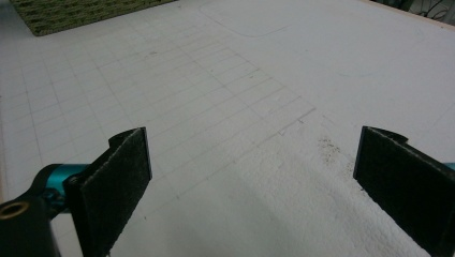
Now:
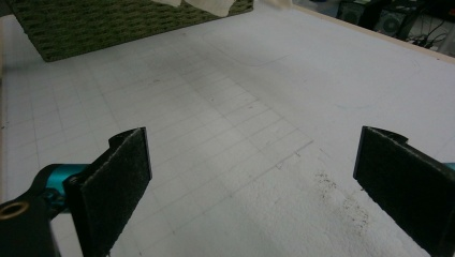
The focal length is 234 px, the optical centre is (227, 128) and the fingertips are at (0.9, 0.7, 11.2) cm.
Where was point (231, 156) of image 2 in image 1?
[233, 124]
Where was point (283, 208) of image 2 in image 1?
[287, 172]
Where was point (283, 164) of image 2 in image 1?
[286, 130]
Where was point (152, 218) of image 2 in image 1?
[156, 185]
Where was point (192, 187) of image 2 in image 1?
[194, 154]
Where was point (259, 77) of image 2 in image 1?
[259, 48]
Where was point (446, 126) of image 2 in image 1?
[448, 93]
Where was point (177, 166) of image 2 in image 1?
[178, 135]
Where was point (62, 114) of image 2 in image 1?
[57, 87]
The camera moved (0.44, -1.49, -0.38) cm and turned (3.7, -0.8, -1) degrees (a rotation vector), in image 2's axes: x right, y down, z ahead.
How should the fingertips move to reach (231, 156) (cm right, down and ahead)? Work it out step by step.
In image 1: (233, 124)
Lens distortion: small
With the camera's turn undone = (233, 124) rotated by (-3.7, 0.8, 1) degrees = (236, 139)
Disparity in y = 139 - 156 = -17 px
Pixels from centre = 139 - 128 = 11 px
Depth = (focal length * move down - pixels from centre * move ahead) / disparity = (234 * (-1.49) - 11 * (-0.38)) / (-17) = (-348.66 - (-4.18)) / (-17) = -344.48 / (-17) = 20.3 cm
Right of the camera = (x - centre x) * depth / focal length = (231 - 227) * 20.3 / 234 = 0.3 cm
Down from the camera = (y - centre y) * depth / focal length = (156 - 128) * 20.3 / 234 = 2.4 cm
From the fingertips = (right, down, depth) - fingertips = (0.3, 2.4, 20.3) - (0.9, 0.7, 11.2) = (-0.6, 1.7, 9.1) cm
Between the fingers? no
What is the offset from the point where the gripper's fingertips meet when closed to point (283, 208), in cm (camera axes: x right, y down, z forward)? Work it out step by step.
In image 1: (287, 172)
Lens distortion: small
With the camera's turn undone = (287, 172) rotated by (-3.7, 0.8, 1) degrees = (290, 189)
Disparity in y = 189 - 208 = -19 px
Pixels from centre = 189 - 128 = 61 px
Depth = (focal length * move down - pixels from centre * move ahead) / disparity = (234 * (-1.49) - 61 * (-0.38)) / (-19) = (-348.66 - (-23.18)) / (-19) = -325.48 / (-19) = 17.1 cm
Right of the camera = (x - centre x) * depth / focal length = (283 - 227) * 17.1 / 234 = 4.1 cm
Down from the camera = (y - centre y) * depth / focal length = (208 - 128) * 17.1 / 234 = 5.8 cm
From the fingertips = (right, down, depth) - fingertips = (4.1, 5.8, 17.1) - (0.9, 0.7, 11.2) = (3.2, 5.1, 5.9) cm
Between the fingers? no
